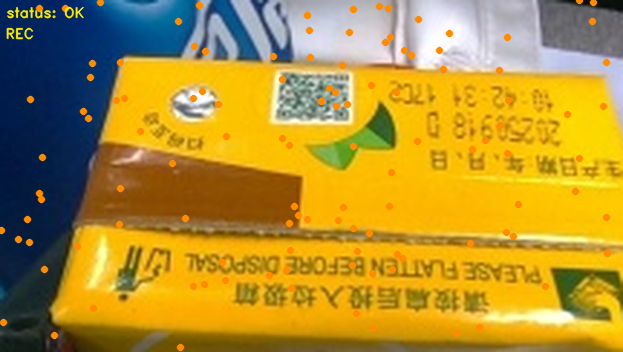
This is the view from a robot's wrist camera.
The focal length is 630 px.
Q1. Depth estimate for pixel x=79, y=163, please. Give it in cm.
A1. 13.1

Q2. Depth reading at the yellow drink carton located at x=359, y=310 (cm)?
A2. 6.8

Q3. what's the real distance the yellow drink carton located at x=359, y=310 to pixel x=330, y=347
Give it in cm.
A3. 0.5

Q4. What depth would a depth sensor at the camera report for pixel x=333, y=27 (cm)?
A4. 31.1

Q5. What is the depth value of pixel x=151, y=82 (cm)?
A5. 8.6

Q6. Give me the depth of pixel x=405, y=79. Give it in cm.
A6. 8.8

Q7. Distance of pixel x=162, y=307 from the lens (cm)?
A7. 6.7

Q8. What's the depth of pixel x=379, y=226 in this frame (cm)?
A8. 7.4

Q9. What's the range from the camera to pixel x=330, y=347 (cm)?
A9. 6.8

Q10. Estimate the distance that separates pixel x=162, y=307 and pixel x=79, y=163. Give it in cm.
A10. 7.4

